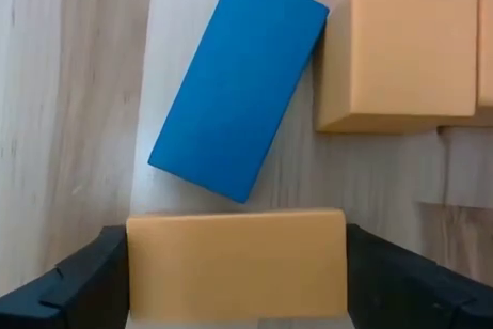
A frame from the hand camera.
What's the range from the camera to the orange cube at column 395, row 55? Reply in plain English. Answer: The photo places the orange cube at column 395, row 55 at a depth of 7.8 cm.
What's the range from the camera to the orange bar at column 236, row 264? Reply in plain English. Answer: The photo places the orange bar at column 236, row 264 at a depth of 9.3 cm.
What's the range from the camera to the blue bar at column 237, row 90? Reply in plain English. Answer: The photo places the blue bar at column 237, row 90 at a depth of 9.4 cm.
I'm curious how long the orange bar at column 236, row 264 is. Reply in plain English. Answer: The estimated length of the orange bar at column 236, row 264 is 5.7 cm.
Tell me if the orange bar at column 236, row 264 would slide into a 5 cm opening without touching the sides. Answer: Yes
